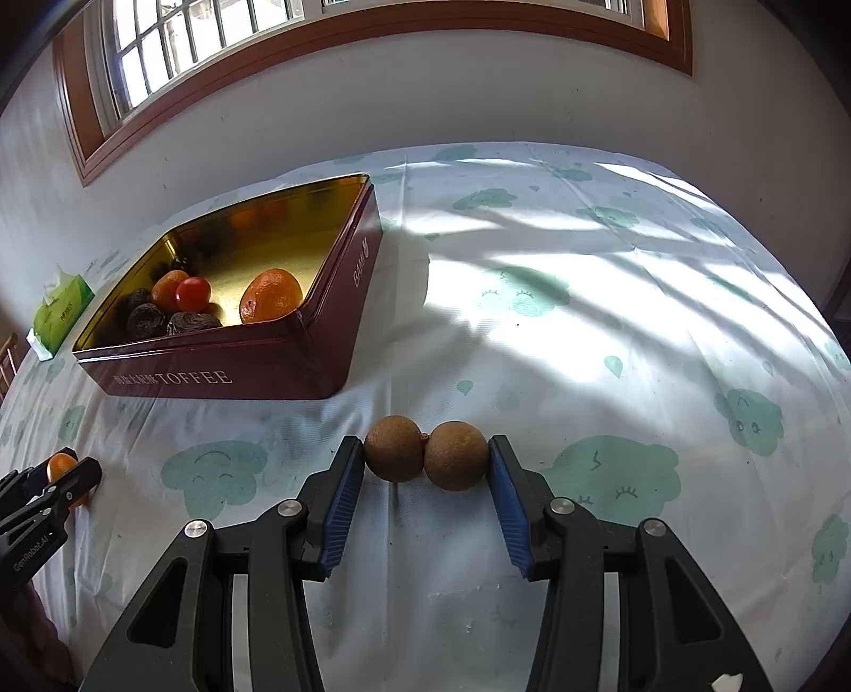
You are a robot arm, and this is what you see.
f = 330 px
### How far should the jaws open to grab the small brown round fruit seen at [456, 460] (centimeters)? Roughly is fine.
About 2 cm.

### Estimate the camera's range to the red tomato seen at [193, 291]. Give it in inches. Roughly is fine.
About 8 in.

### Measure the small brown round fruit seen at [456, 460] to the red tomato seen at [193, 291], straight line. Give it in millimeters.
About 228 mm.

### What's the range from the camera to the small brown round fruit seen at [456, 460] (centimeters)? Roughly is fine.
About 10 cm.

